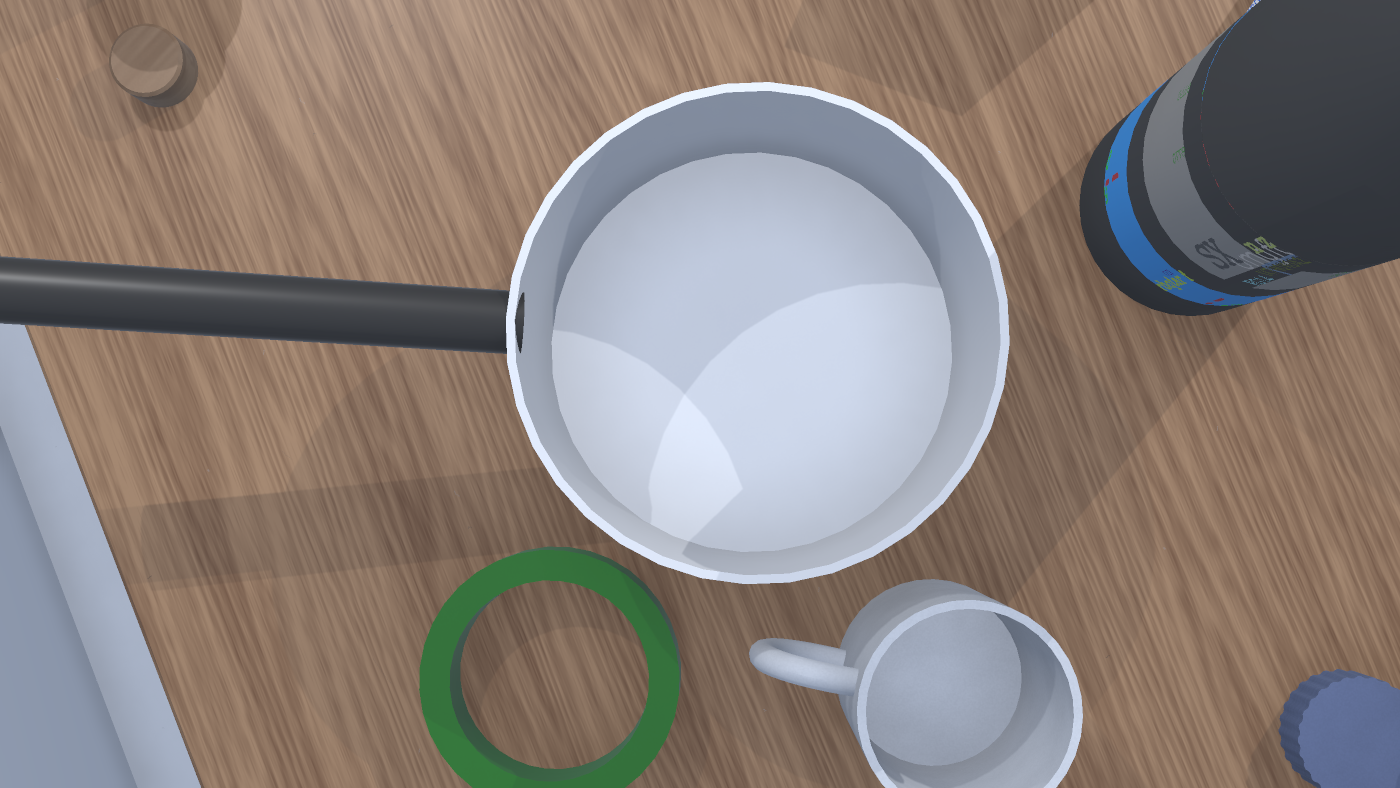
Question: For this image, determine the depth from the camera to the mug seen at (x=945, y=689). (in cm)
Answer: 60.1 centimetres

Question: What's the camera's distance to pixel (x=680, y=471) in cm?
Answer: 60.6 centimetres

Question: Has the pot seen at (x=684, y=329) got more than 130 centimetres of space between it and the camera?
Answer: No

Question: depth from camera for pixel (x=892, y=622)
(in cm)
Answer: 52.7 centimetres

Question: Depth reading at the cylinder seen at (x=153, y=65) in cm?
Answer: 60.0 centimetres

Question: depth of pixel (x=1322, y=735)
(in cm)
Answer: 58.3 centimetres

